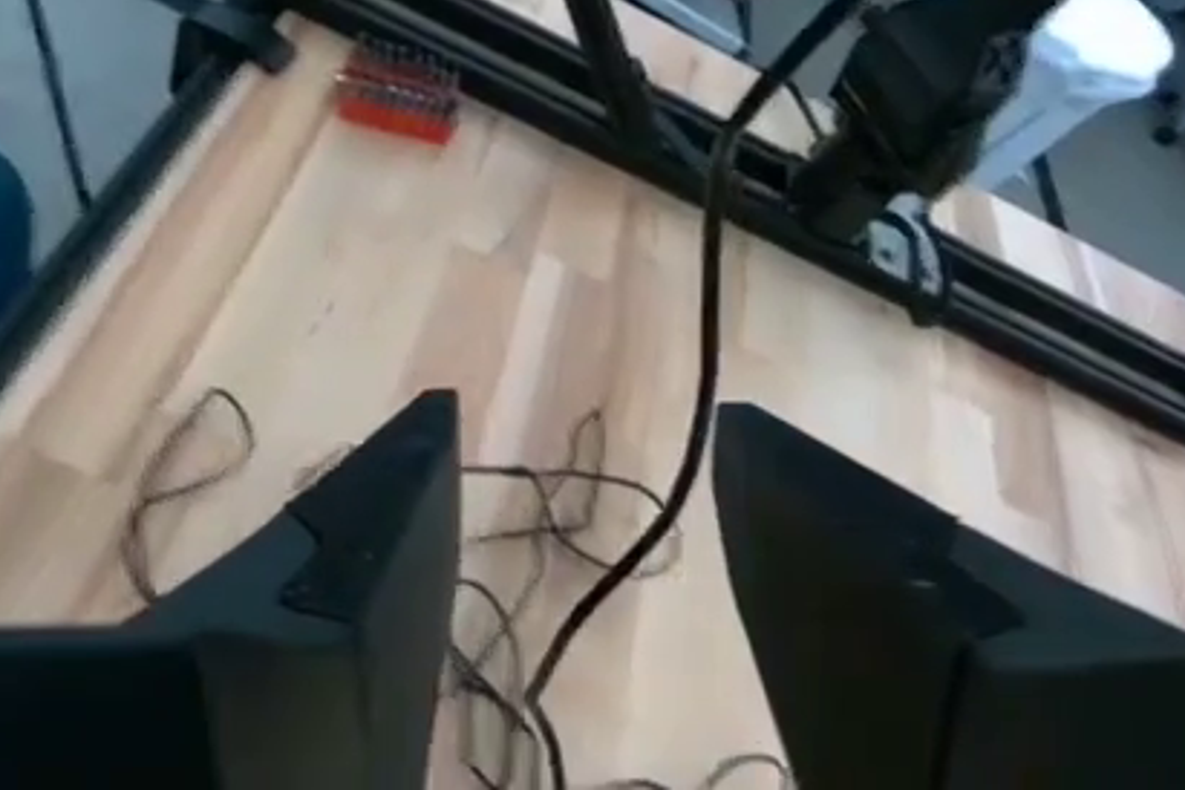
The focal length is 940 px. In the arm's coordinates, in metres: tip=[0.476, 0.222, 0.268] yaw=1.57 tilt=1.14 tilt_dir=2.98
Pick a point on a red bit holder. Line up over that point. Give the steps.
Red bit holder: pixel (396, 85)
Where the gripper would land: below the image
Offset right in the image ≈ 0.005 m
Offset up in the image ≈ 0.373 m
Image right, in the arm's axes = (cos(yaw), sin(yaw)) = (cos(1.57), sin(1.57)) = (0.001, 1.000)
Image up, in the arm's axes = (-sin(yaw), cos(yaw)) = (-1.000, 0.001)
Move = offset right × image right + offset up × image up = 0.005 × (0.001, 1.000) + 0.373 × (-1.000, 0.001) = (-0.373, 0.005) m
New position = tip + move = (0.476, 0.222) + (-0.373, 0.005) = (0.103, 0.227) m
Distance to move = √((-0.373)² + 0.005²) = 0.373 m
Already lined up (within 0.02 m)? 0.373 ≥ 0.02, so no
